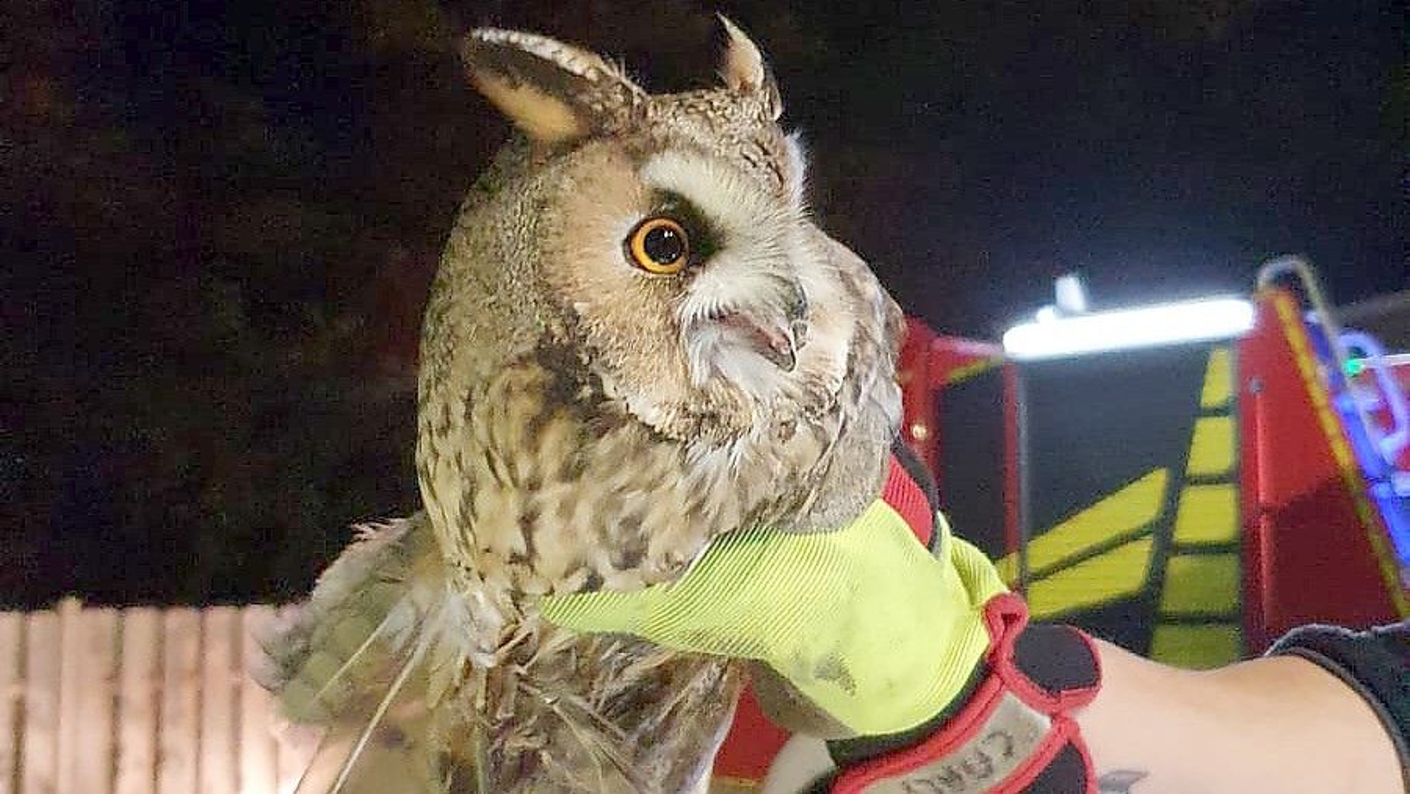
The yellow-green glove at (823, 616) appears at a camera distance of 49.2 centimetres.
